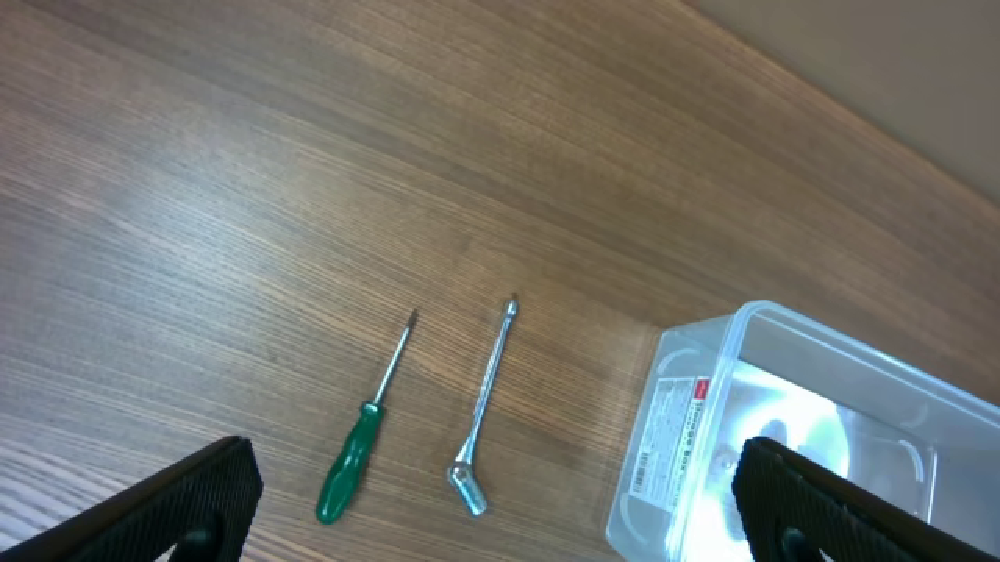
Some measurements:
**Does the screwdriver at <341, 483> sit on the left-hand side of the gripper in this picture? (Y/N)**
Y

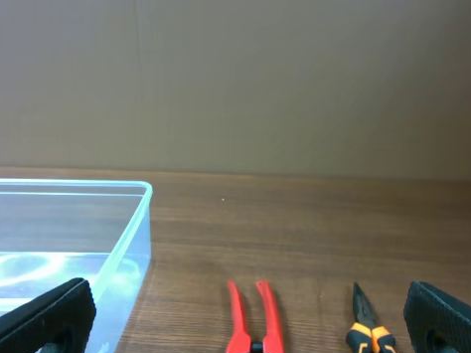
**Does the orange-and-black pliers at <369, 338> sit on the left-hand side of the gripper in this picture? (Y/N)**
N

